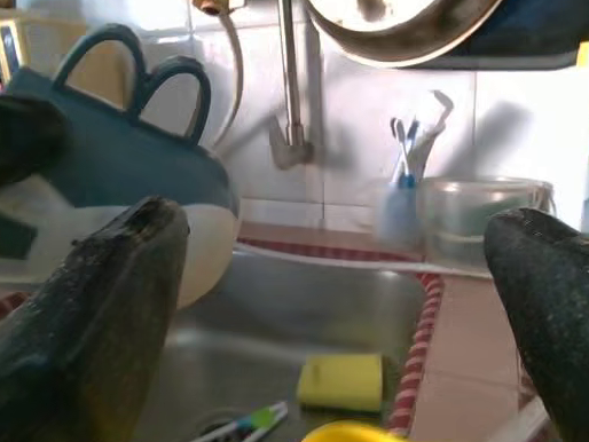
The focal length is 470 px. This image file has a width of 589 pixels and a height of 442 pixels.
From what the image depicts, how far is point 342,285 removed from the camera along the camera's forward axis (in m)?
0.54

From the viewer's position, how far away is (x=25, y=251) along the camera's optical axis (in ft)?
0.51

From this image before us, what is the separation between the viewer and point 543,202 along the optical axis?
1.458 ft

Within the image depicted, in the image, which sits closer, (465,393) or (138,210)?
(138,210)

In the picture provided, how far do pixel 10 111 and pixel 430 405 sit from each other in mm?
282

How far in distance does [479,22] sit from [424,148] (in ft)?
0.43

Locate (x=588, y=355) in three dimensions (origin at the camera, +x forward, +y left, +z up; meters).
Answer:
(0.067, -0.042, -0.019)

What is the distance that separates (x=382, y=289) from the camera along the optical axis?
0.52 meters

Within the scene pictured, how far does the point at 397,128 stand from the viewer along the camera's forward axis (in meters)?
0.46

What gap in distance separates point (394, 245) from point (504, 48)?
0.24 metres

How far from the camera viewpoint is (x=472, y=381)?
1.053 ft

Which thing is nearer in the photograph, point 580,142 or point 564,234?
point 564,234

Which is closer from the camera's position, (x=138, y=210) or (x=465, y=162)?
(x=138, y=210)

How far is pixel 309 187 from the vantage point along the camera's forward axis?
62.7 cm

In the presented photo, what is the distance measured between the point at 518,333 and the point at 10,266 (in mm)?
151

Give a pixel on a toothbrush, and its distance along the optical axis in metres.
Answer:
(261,419), 0.511 metres

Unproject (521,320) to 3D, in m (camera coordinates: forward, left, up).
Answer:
(0.085, -0.042, -0.018)

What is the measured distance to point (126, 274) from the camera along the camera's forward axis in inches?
2.68
